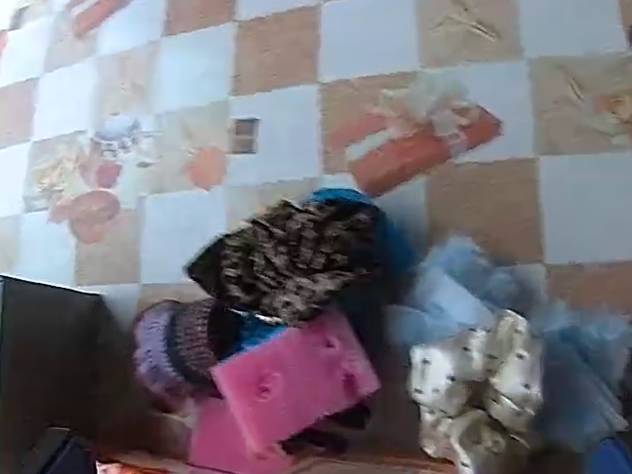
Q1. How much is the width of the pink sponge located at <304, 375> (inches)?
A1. ~1.8 in

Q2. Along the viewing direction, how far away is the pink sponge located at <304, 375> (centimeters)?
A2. ~28.0 cm

